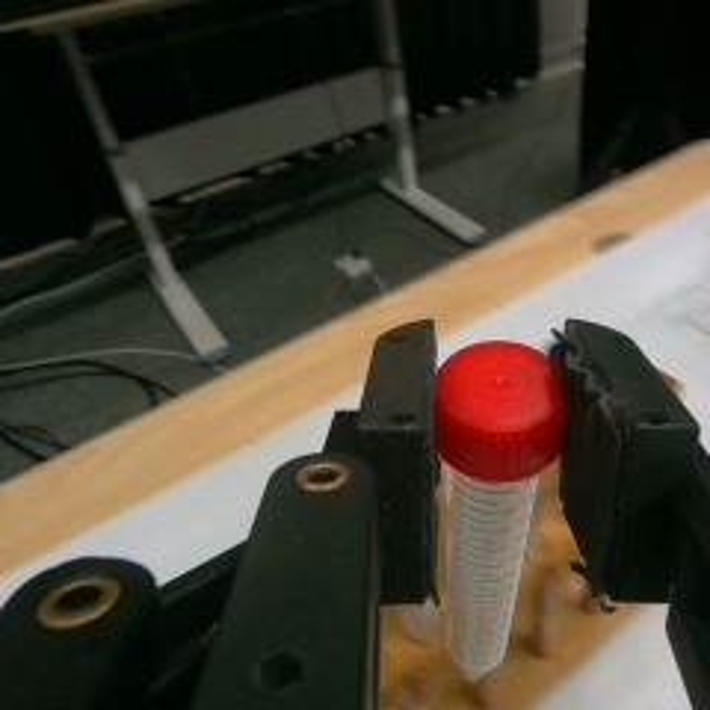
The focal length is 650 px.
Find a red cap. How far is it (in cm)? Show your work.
Position in the image: (501, 394)
Edge pixels: (499, 341), (499, 480)
Size in the image = 480 - 341 = 139 px
Actual size ≈ 2.0 cm
Distance = focal length * actual size / size in the image = 650 * 2.0 / 139 = 9.4 cm
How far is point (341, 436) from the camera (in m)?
0.09
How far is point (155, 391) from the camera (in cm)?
140.5
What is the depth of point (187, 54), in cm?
173.9
